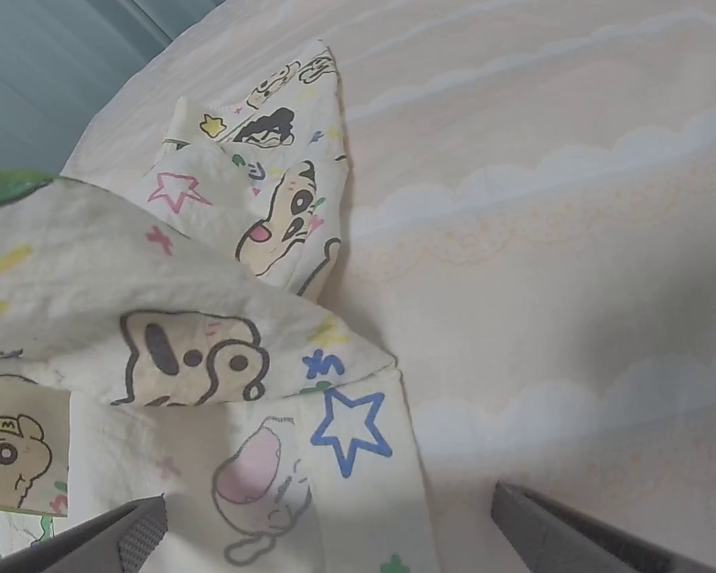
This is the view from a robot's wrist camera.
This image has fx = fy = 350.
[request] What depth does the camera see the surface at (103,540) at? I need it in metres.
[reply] 0.050
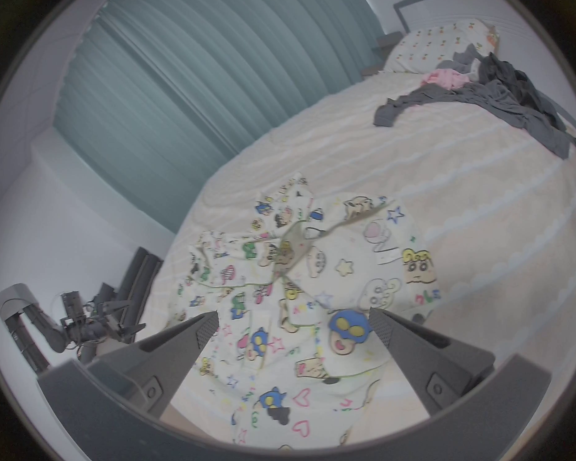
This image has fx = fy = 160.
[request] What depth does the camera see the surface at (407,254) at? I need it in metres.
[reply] 0.164
